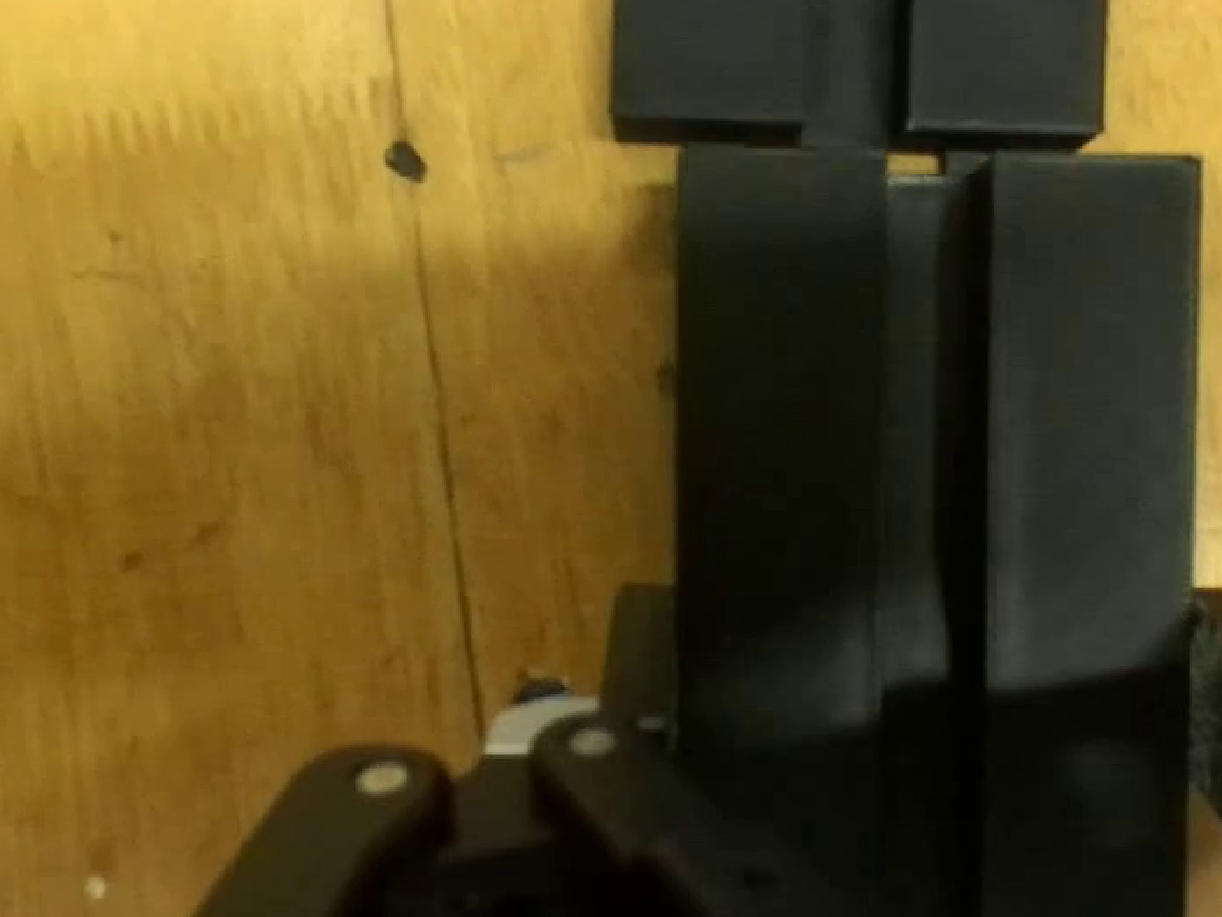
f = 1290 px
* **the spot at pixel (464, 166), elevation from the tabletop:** 0.0 in
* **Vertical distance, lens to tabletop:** 7.0 in
